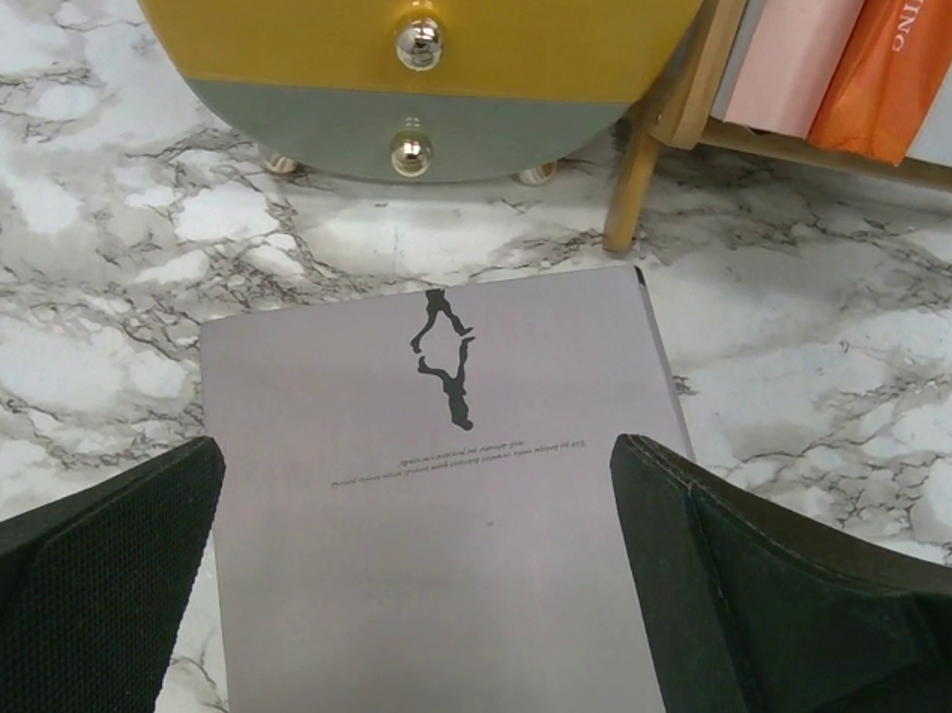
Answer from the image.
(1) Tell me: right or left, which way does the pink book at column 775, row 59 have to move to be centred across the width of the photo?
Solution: Left
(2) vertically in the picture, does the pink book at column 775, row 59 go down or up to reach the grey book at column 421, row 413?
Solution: Down
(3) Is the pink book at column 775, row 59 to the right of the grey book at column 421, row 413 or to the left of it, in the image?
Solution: Right
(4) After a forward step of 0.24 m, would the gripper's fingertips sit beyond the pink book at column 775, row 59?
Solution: Yes
